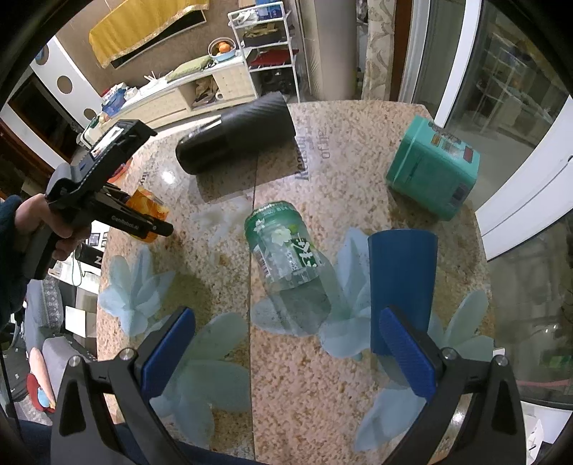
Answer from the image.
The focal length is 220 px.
Quick one: depth of the surface at (295, 400)? -> about 0.202 metres
What's the distance to the surface at (342, 329) from the camera position? -> about 0.222 metres
How far is the surface at (227, 200) from me, looking through this camera? -> about 0.298 metres
Please tell me whether the surface at (409, 157) or the surface at (313, 83) is farther from the camera. -> the surface at (313, 83)
Find the distance between the surface at (436, 309) and the camera. -> about 0.208 metres
what is distance between the surface at (272, 190) and the surface at (227, 200) -> about 0.065 metres
The surface at (342, 329) from the surface at (313, 83), distance? -> about 1.581 metres
